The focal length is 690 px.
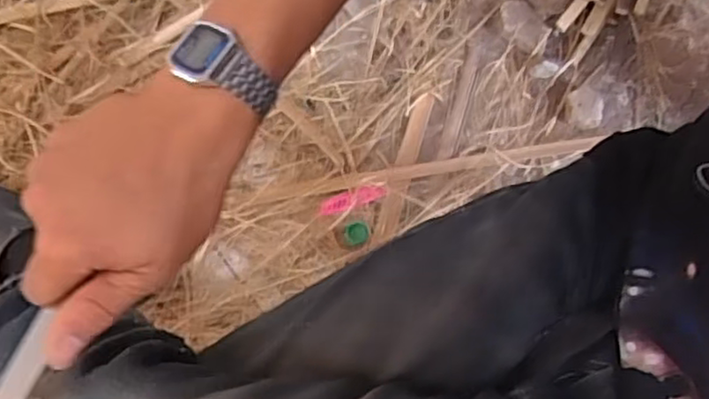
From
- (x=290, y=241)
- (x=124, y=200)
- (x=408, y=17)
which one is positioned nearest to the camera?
(x=124, y=200)

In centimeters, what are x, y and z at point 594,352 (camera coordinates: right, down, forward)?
(17.2, 10.9, 49.5)

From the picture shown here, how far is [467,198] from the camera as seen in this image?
918 mm

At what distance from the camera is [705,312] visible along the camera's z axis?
422 millimetres

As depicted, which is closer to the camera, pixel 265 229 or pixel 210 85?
pixel 210 85

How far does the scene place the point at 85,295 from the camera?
331 millimetres

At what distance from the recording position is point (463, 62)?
3.203 feet

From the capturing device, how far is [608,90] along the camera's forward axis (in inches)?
37.94

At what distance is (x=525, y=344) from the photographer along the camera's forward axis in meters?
0.48

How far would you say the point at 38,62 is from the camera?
94.3cm

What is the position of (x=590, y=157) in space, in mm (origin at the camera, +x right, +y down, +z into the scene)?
(182, -32, 536)

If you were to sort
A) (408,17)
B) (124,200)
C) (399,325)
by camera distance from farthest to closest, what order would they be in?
(408,17)
(399,325)
(124,200)

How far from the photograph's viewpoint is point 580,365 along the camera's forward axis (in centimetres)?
49.9

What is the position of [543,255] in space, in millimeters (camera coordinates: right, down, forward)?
(130, 39, 477)

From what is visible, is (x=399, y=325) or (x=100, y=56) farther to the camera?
(x=100, y=56)

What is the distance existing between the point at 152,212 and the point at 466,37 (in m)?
0.74

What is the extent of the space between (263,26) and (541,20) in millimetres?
722

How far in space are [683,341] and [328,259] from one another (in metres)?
0.53

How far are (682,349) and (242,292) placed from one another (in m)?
0.57

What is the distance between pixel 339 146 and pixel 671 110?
468mm

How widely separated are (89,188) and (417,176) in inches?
24.31

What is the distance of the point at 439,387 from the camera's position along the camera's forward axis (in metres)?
0.46

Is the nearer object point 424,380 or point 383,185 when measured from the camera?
point 424,380
